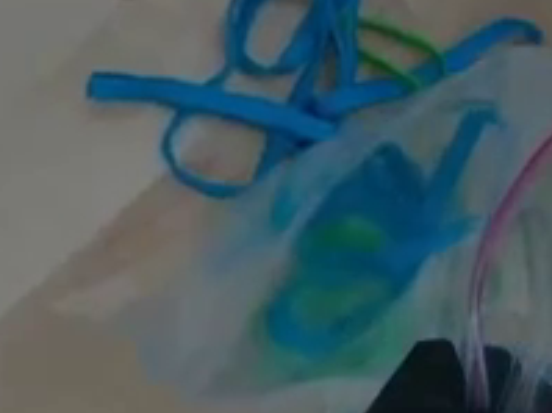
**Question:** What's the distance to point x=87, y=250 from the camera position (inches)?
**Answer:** Approx. 10.4 inches

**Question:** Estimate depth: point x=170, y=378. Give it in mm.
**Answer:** Approx. 266 millimeters

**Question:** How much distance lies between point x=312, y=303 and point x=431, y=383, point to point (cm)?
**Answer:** Approx. 18.4 centimeters

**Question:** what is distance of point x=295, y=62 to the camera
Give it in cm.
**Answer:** Approx. 27.5 centimeters

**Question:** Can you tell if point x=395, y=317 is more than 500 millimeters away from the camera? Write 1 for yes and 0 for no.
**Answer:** 0

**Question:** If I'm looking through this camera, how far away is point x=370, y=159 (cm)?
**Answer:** Approx. 27.3 centimeters

